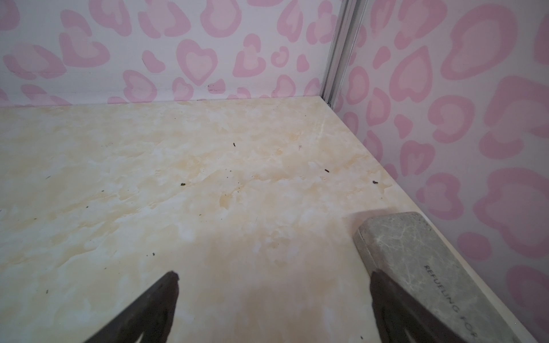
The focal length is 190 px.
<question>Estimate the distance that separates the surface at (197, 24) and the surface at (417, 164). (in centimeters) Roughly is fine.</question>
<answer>43 centimeters</answer>
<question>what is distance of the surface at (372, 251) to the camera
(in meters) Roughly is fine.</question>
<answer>0.18 meters</answer>
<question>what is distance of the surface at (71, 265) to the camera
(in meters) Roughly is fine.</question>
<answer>0.17 meters</answer>
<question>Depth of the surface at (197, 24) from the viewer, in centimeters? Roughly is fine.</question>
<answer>34 centimeters</answer>
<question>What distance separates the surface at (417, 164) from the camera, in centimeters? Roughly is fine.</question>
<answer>31 centimeters</answer>
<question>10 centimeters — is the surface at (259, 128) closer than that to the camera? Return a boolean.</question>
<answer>false</answer>
